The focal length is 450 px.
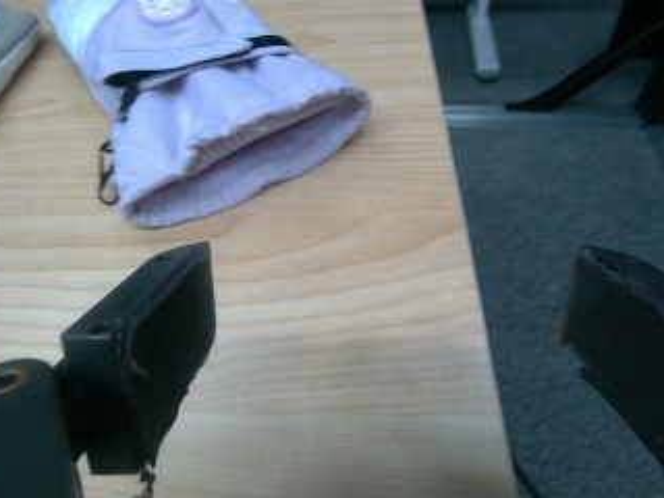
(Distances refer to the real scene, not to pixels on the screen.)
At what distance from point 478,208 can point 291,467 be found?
0.98 meters

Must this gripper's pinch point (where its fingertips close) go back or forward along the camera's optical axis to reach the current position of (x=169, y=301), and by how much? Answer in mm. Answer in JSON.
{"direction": "back", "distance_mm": 37}

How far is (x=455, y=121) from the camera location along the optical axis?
1.24m

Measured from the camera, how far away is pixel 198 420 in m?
0.14

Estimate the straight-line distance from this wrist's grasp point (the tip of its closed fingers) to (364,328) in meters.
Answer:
0.05

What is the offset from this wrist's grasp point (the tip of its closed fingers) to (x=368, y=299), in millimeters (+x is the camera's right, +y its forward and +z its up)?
(1, 50, -12)

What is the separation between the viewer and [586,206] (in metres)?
1.01

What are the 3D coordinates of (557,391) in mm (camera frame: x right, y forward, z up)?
(382, 753, -241)

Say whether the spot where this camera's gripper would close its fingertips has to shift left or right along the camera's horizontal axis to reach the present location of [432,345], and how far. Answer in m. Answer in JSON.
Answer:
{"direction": "right", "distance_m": 0.022}

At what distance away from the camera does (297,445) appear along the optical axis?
0.430 ft

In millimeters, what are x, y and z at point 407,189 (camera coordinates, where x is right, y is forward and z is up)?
(34, 199, 26)

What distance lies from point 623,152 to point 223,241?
1.25 meters

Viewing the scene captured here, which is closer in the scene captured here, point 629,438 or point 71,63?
point 71,63

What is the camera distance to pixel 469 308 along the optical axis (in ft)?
0.52

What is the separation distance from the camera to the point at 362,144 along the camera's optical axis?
0.22m

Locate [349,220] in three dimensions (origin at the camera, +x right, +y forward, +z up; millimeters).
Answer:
(7, 189, 12)

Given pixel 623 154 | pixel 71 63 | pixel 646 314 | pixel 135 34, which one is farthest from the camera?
pixel 623 154

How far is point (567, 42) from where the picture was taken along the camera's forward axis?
149.1 centimetres

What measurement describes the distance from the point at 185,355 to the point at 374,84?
0.706 feet

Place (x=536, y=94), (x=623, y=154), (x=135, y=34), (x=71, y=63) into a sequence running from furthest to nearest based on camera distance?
(x=536, y=94) > (x=623, y=154) > (x=71, y=63) > (x=135, y=34)

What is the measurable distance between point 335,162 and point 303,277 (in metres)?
0.07

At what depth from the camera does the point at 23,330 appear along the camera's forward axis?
16.5 centimetres

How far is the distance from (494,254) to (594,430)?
37.3 centimetres

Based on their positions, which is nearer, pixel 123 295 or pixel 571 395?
pixel 123 295

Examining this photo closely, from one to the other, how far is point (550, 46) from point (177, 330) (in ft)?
5.68

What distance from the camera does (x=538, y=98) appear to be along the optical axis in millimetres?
1220

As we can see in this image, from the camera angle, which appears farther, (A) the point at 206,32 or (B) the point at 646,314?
(A) the point at 206,32
